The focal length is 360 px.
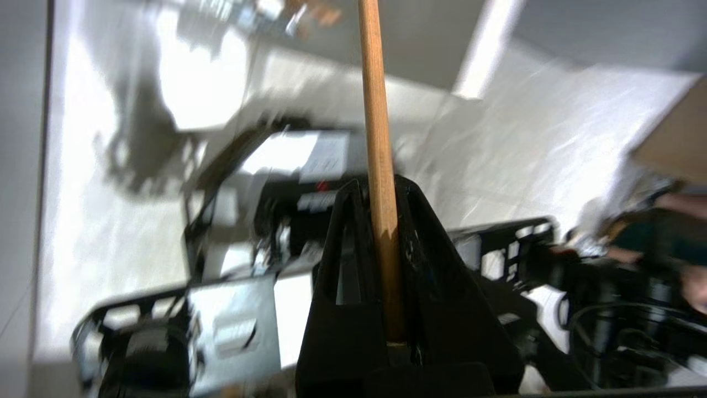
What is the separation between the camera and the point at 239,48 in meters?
0.864

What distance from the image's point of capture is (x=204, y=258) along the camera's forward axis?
2.538 ft

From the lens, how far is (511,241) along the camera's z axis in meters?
0.642

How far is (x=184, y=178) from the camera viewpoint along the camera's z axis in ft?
2.940

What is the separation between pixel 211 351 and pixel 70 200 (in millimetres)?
614

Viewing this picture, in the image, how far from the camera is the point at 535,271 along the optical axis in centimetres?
65.0

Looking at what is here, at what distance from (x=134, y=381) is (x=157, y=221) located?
624mm

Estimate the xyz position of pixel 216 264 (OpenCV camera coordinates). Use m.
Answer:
(-0.294, 0.128, 0.768)

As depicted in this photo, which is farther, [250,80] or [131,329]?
[250,80]

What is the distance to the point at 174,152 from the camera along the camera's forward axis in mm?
868

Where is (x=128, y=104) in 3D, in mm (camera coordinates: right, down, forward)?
(-504, -226, 796)

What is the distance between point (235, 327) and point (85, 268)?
0.652m

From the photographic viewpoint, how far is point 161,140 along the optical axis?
846 millimetres

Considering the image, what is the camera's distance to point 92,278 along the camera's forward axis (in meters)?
0.898

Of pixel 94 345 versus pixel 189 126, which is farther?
pixel 189 126

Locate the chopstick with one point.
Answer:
(375, 121)

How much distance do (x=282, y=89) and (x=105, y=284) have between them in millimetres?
680
